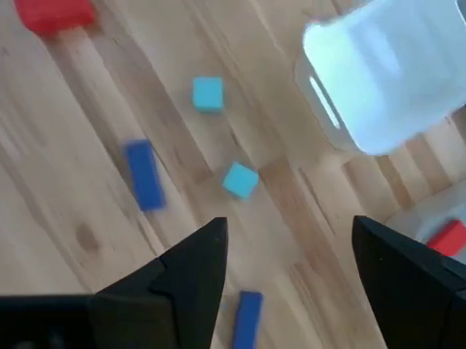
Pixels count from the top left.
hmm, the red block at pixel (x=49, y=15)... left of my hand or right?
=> Left.
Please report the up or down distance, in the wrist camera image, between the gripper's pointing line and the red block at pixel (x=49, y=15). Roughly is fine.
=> Up by 0.10 metres.
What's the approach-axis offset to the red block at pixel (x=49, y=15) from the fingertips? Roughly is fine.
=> 0.25 metres.
